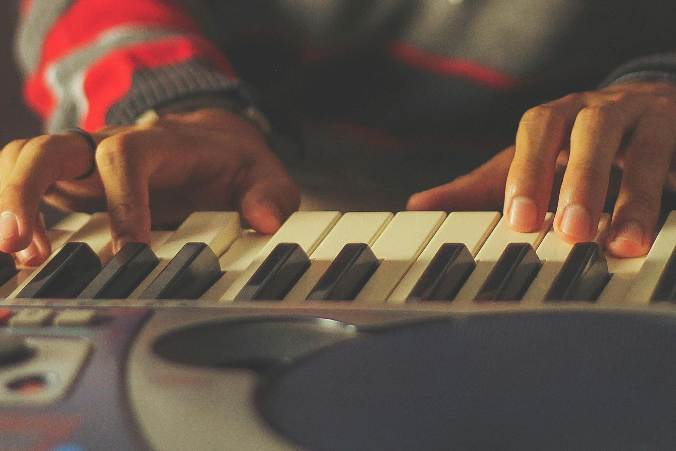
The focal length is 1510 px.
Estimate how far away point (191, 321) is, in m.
0.536
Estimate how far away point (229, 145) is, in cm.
72.1
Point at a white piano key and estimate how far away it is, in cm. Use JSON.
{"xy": [287, 234], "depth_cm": 62.5}
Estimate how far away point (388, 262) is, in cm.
58.9
